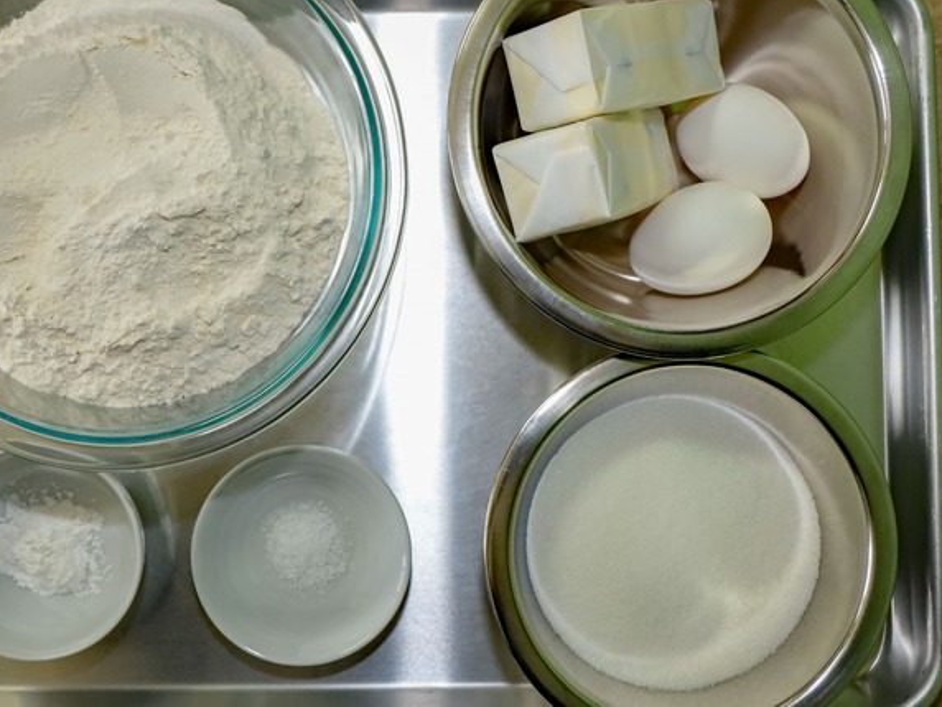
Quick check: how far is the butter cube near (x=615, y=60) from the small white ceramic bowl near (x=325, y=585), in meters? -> ~0.245 m
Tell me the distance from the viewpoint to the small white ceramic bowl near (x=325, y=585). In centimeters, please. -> Roughly 58.4 cm.
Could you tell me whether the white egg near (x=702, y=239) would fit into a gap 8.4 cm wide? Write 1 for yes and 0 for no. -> 1
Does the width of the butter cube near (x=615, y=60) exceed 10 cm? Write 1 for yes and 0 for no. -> 0
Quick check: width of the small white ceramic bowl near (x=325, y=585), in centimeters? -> Looks like 9.2 cm.
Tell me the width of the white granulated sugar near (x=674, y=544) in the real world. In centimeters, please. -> The white granulated sugar near (x=674, y=544): about 11.8 cm.
